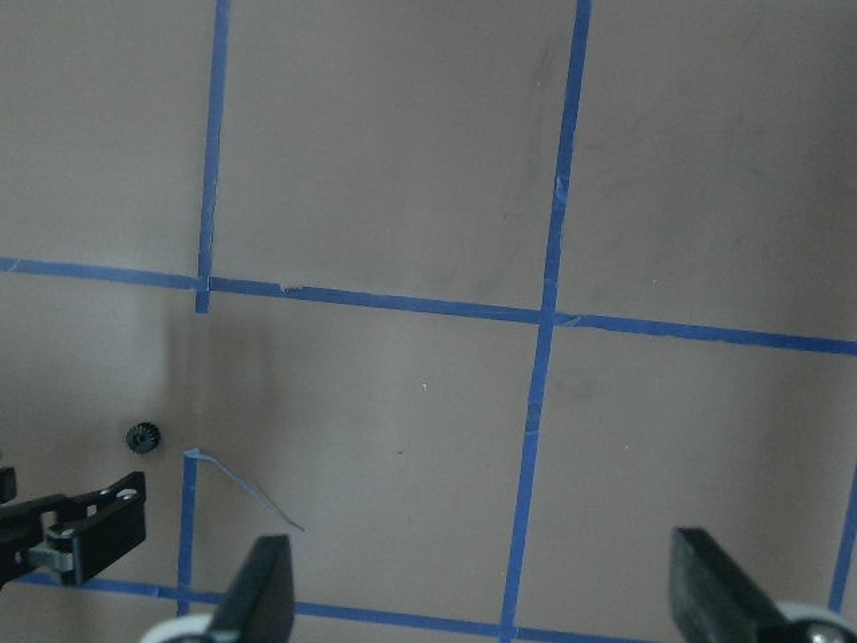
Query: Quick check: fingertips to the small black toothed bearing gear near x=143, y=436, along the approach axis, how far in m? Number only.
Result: 0.287
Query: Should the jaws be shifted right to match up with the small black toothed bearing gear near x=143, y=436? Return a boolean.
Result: False
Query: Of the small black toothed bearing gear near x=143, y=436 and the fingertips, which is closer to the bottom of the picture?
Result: The fingertips
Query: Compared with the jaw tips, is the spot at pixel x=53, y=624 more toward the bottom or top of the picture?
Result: Bottom
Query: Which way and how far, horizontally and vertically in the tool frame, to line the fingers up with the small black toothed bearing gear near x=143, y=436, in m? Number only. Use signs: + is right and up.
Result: [-0.222, -0.058]
